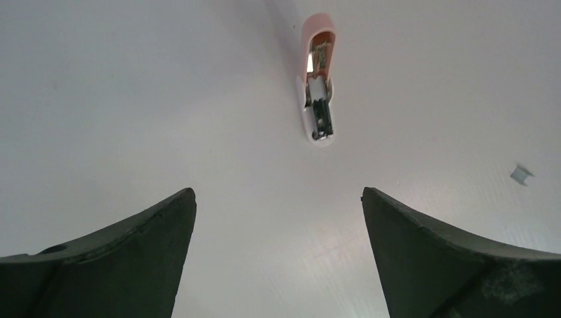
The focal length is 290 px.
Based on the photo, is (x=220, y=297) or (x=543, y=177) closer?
(x=220, y=297)

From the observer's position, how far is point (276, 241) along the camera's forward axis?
278 mm

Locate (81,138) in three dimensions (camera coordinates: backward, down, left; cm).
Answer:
(-24.5, -2.0, 17.5)

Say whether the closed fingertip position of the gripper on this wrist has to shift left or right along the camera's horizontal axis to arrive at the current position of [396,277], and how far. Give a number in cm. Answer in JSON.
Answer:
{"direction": "right", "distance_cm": 4.5}

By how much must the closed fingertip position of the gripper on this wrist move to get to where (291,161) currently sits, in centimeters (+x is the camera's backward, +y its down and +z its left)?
(-11.9, -1.7, -1.0)

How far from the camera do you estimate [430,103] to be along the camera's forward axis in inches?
10.88

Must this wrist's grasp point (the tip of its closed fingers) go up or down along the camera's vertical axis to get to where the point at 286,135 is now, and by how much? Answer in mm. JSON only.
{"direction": "up", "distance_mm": 41}

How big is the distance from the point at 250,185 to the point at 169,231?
15.6 cm

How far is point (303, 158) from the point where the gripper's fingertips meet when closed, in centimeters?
12.4

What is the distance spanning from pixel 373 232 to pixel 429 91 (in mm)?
200

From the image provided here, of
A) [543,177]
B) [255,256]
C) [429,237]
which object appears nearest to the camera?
[429,237]

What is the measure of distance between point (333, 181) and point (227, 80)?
5.35 inches

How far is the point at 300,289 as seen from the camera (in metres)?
0.29

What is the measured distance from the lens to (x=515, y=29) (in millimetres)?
276

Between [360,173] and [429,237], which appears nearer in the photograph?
[429,237]

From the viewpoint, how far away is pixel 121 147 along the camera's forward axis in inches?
9.83

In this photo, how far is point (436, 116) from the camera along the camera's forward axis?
279mm

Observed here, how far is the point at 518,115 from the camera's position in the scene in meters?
0.29

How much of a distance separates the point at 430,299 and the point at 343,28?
0.24m

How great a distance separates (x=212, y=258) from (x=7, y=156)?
19.5cm

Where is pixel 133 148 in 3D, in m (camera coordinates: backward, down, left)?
(-0.251, -0.012, 0.132)

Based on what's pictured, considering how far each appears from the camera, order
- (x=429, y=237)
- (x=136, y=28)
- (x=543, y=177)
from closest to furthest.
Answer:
(x=429, y=237) < (x=136, y=28) < (x=543, y=177)

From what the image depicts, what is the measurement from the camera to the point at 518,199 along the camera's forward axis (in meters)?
0.30

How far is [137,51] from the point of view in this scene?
0.24m

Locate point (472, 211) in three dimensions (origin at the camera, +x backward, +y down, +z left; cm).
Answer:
(-29.8, 5.2, -20.0)

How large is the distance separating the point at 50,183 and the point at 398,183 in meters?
0.32

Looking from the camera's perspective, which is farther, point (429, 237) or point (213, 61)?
point (213, 61)
